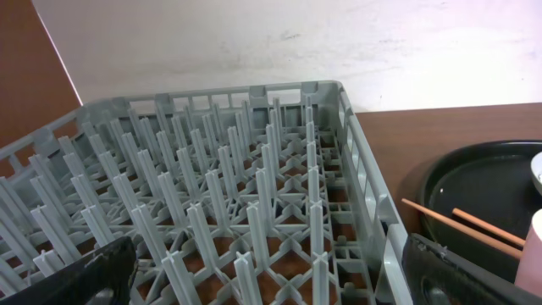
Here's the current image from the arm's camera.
Q1. Give me the depth of the point at x=152, y=213.
A1. 36.2 centimeters.

Q2. Give me the depth of the chopsticks at x=460, y=226.
A2. 27.6 centimeters.

Q3. Give me the depth of the point at x=444, y=79.
A3. 55.2 centimeters.

Q4. Give me the depth of the point at x=324, y=152.
A4. 45.2 centimeters.

Q5. Give me the depth of the point at x=393, y=177.
A5. 39.6 centimeters.

